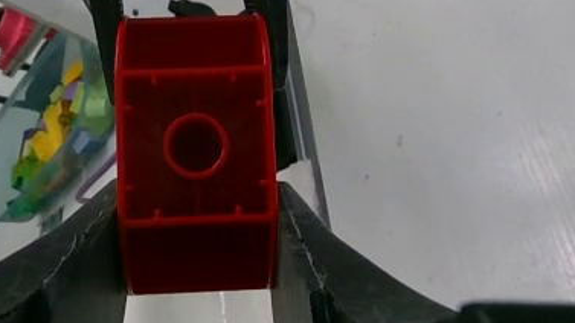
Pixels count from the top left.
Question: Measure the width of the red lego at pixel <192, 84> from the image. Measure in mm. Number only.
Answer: 32

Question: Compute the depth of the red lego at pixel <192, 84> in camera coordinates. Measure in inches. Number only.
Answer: 4.8

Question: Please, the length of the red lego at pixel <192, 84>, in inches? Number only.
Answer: 2.3

